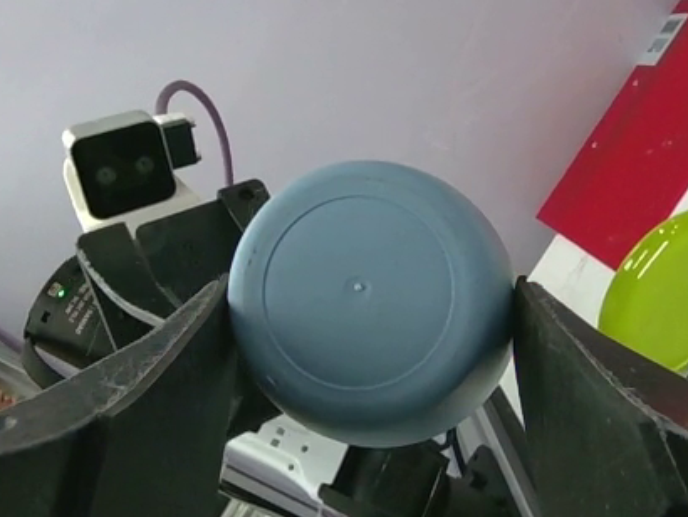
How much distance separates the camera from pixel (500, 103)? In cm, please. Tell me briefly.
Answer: From where the picture was taken, pixel (500, 103) is about 77.7 cm away.
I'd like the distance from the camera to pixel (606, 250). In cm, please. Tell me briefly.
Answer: The camera sees pixel (606, 250) at a depth of 63.3 cm.
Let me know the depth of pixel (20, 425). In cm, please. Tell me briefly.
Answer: The z-distance from the camera to pixel (20, 425) is 7.7 cm.
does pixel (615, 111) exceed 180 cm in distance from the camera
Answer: nope
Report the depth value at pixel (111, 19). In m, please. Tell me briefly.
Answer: In this image, the depth of pixel (111, 19) is roughly 0.738 m.
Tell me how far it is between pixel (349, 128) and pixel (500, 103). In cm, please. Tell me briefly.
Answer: The direct distance between pixel (349, 128) and pixel (500, 103) works out to 18.7 cm.
